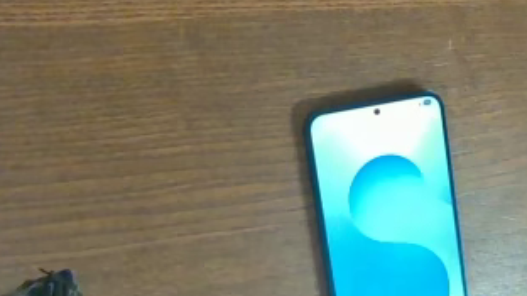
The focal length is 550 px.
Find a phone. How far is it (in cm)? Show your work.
Location: (375, 142)
Endpoints: (326, 260), (460, 240)
Size in pixels = √((460 − 326)² + (260 − 240)²) = 135 px
Actual size ≈ 7.5 cm
Distance = focal length × actual size ÷ size in pixels = 550 × 7.5 ÷ 135 = 30.6 cm
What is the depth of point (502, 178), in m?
0.32
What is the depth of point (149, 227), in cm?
25.8
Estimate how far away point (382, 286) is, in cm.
28.7
